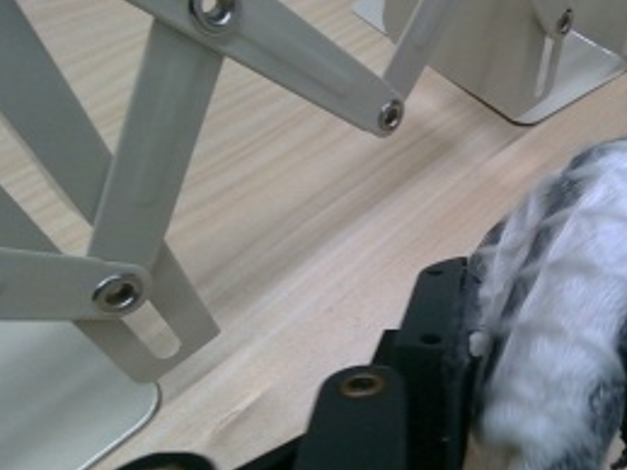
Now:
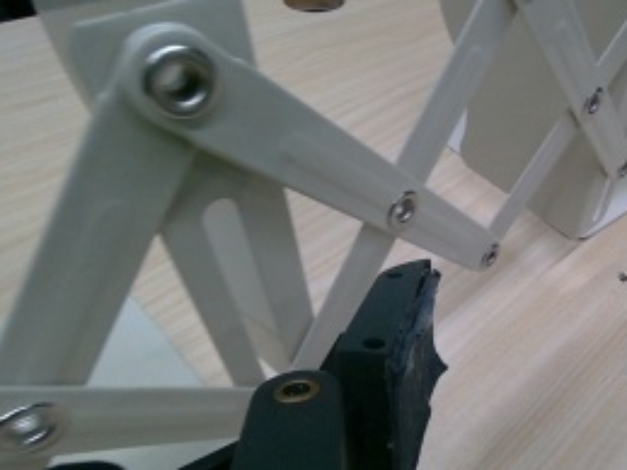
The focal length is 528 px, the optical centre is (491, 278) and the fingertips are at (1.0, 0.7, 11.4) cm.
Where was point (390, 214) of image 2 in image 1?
[193, 8]
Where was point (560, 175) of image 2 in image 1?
[489, 34]
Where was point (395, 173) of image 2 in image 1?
out of view
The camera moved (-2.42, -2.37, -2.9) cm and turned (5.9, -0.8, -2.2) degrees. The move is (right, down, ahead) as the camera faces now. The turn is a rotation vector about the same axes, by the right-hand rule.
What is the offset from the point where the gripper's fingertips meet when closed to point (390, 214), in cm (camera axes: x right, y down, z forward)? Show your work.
Same point in image 1: (193, 8)
Lens distortion: small
Corrected for the turn = (193, 8) rotated by (-5.9, 0.8, 2.2) degrees = (225, 65)
Shift in x = 225 − 390 = -165 px
Pixels from centre = 225 − 491 = -266 px
Depth = (focal length × move right − pixels from centre × move ahead) ÷ shift = (528 × (-2.42) − (-266) × (-2.9)) ÷ (-165) = (-1277.76 − 771.4) ÷ (-165) = -2049.16 ÷ (-165) = 12.4 cm
Right of the camera = (x − centre x) × depth ÷ focal length = (390 − 491) × 12.4 ÷ 528 = -2.4 cm
Down from the camera = (y − centre y) × depth ÷ focal length = (214 − 278) × 12.4 ÷ 528 = -1.5 cm
From the fingertips = (right, down, depth) − fingertips = (-2.4, -1.5, 12.4) − (1.0, 0.7, 11.4) = (-3.4, -2.2, 1.0) cm
Would closing now pinch that exact spot? no
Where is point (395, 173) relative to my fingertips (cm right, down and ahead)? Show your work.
Same point in image 1: out of view, so can't triangulate
Depth by eye ≈ 11.7 cm
Right of the camera = (x − centre x) × depth ÷ focal length = (395 − 491) × 11.7 ÷ 528 = -2.1 cm
Down from the camera = (y − centre y) × depth ÷ focal length = (173 − 278) × 11.7 ÷ 528 = -2.3 cm
From the fingertips = (right, down, depth) − fingertips = (-2.1, -2.3, 11.7) − (1.0, 0.7, 11.4) = (-3.1, -3.0, 0.3) cm
Would closing now pinch that exact spot? no
